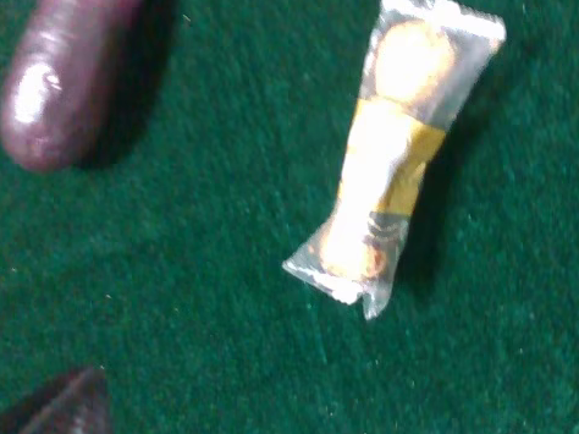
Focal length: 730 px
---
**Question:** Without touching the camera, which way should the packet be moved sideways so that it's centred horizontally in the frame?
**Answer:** left

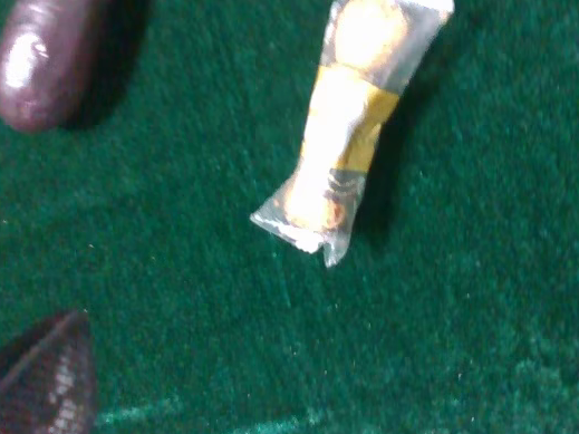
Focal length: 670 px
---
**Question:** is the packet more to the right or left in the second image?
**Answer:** right

